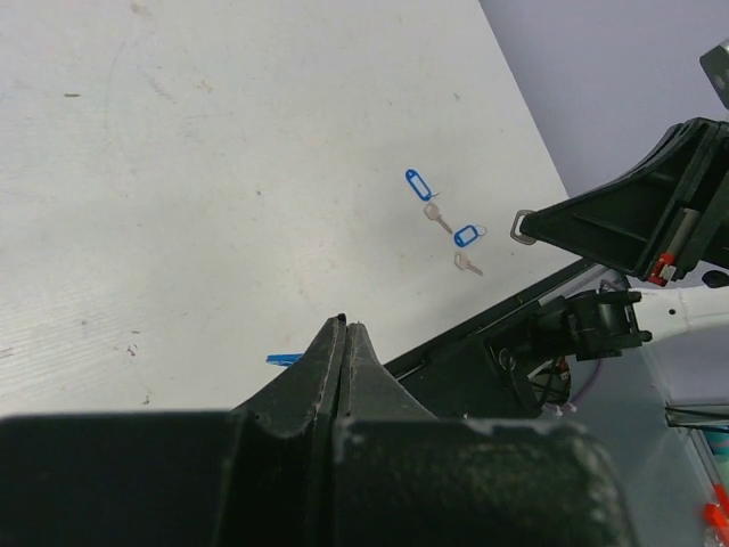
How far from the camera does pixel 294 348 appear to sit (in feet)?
1.468

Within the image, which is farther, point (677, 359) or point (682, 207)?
point (677, 359)

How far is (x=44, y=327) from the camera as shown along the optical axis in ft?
1.123

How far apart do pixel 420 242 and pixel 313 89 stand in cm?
23.1

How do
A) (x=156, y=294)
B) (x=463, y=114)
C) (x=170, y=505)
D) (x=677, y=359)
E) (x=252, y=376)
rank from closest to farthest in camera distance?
1. (x=170, y=505)
2. (x=156, y=294)
3. (x=252, y=376)
4. (x=463, y=114)
5. (x=677, y=359)

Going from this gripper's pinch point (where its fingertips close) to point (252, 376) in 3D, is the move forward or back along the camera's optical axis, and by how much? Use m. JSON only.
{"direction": "forward", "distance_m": 0.268}

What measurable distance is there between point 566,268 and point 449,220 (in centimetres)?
25.8

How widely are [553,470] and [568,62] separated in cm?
91.2

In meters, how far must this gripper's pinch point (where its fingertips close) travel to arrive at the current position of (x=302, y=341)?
0.313

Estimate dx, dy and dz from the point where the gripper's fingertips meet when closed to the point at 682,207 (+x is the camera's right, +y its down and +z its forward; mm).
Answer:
(199, -60, 119)

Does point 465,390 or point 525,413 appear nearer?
point 465,390

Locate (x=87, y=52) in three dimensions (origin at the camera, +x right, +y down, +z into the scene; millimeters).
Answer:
(-258, -212, 415)

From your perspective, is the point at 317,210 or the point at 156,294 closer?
the point at 156,294

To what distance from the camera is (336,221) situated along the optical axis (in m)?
0.514

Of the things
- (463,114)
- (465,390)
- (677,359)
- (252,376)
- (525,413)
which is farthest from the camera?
(677,359)

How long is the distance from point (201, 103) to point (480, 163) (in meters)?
0.414

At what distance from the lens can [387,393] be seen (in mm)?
87

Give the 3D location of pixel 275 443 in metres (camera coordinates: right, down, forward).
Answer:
(-0.008, 0.015, 0.042)

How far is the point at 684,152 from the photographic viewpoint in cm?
26.3

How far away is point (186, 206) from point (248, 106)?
0.477 feet

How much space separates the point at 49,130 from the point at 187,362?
0.763ft

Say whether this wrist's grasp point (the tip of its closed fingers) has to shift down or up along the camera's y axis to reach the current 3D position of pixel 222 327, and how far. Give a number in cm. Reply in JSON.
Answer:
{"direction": "down", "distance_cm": 2.8}

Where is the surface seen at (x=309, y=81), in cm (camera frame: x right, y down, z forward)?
(-6.5, -24.2, 54.8)

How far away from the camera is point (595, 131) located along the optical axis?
0.777 metres

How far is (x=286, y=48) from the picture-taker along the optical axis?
54.3 centimetres

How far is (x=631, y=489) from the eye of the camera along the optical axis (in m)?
0.673

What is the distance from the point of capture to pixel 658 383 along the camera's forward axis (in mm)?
791
